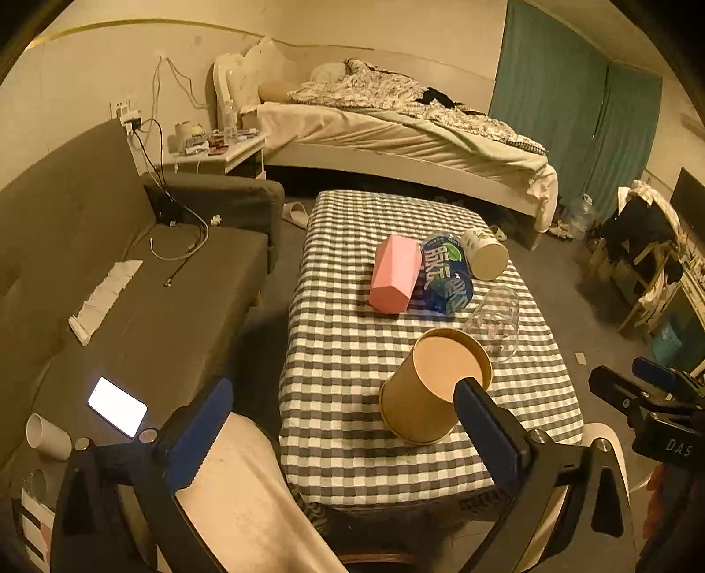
the blue can at (x=446, y=279) depth (from camera) (millimeters) = 314
the brown paper cup at (x=429, y=388) depth (from camera) (millimeters) = 191
real distance the point at (x=501, y=373) to the grey sofa at (x=132, y=286) (millimeters) = 851
